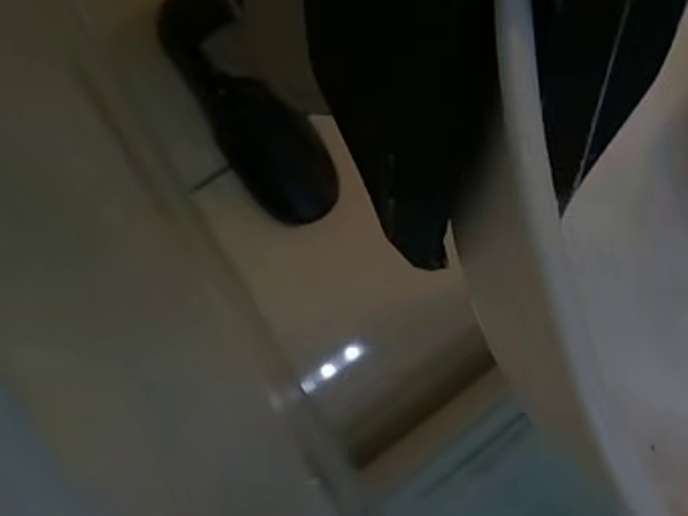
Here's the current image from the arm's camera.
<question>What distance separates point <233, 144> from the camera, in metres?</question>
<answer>Approximately 0.678 metres.</answer>
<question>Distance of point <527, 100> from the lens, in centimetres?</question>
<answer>Point <527, 100> sits about 6.7 centimetres away.</answer>
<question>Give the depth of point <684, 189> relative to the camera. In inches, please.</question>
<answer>Depth: 5.3 inches.</answer>
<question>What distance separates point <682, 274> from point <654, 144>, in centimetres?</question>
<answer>That's roughly 2.2 centimetres.</answer>
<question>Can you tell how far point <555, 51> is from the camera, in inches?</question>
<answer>Roughly 2.8 inches.</answer>
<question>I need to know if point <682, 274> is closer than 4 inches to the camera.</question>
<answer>no</answer>
